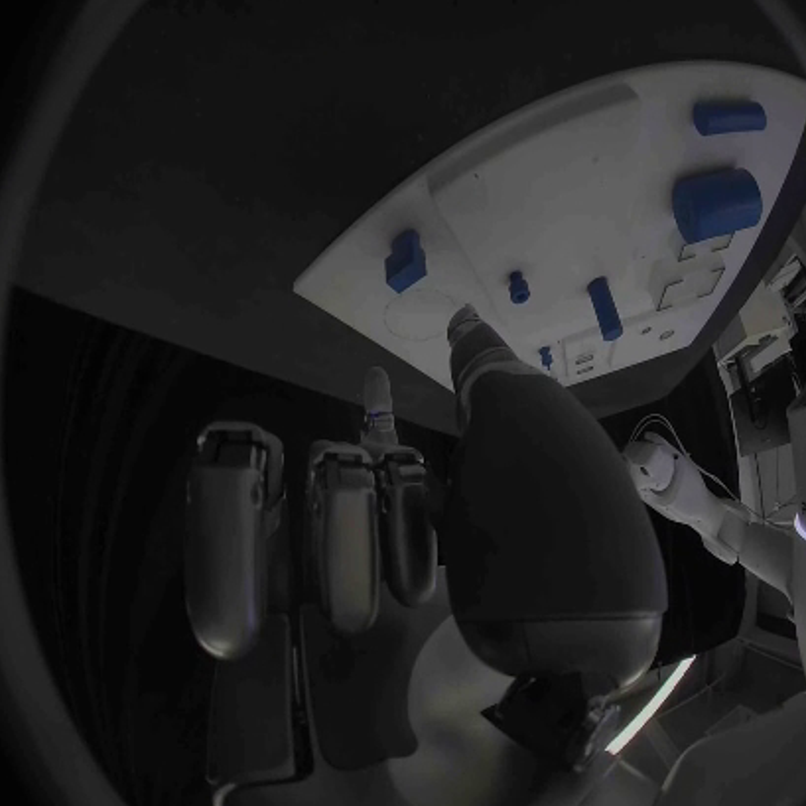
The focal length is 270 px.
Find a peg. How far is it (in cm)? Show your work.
Position in the image: (403, 263)
Edges: (400, 230), (407, 287)
Span in pixels = √((407 − 400)² + (287 − 230)²) = 57 px
Real span ≈ 3.1 cm
Distance = focal length × real span ÷ span in pixels = 270 × 3.1 ÷ 57 = 14.7 cm
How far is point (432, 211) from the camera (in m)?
0.136
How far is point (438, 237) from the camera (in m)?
0.152
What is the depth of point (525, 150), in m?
0.094
